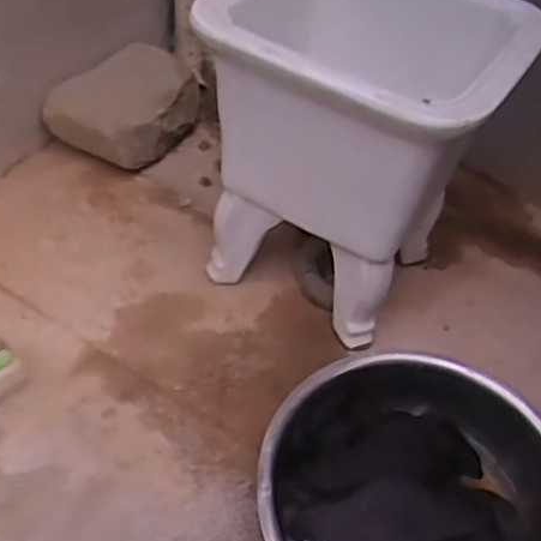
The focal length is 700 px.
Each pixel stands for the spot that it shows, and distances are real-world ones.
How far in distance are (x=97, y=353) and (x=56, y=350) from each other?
53mm

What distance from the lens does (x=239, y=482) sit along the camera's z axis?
0.805 meters

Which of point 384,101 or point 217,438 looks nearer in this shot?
point 384,101

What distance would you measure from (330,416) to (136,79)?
0.625 metres

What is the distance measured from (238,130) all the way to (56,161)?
0.429 meters

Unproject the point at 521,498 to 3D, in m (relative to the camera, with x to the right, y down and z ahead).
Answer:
(0.285, 0.259, 0.778)

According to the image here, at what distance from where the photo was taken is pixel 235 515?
2.567ft

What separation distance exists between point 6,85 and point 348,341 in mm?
628

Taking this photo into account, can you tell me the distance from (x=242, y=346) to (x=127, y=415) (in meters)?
0.178

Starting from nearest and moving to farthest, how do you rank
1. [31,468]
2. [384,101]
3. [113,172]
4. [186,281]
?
[384,101] < [31,468] < [186,281] < [113,172]

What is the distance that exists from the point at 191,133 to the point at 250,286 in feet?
1.174

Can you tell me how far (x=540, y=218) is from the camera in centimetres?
114.5

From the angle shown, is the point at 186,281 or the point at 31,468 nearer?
the point at 31,468

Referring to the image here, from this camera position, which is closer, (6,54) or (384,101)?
(384,101)

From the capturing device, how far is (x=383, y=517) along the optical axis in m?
0.661

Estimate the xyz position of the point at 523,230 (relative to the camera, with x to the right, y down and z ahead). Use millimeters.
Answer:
(416, -65, 1145)

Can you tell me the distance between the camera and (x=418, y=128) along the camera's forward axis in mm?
652

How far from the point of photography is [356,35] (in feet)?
2.975

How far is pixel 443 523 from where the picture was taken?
2.136 feet

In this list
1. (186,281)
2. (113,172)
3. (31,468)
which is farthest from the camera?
(113,172)

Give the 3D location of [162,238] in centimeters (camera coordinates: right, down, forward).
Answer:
(-15.9, -4.7, 103.0)

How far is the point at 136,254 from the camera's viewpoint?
1.008 meters

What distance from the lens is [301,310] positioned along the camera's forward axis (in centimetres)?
96.6
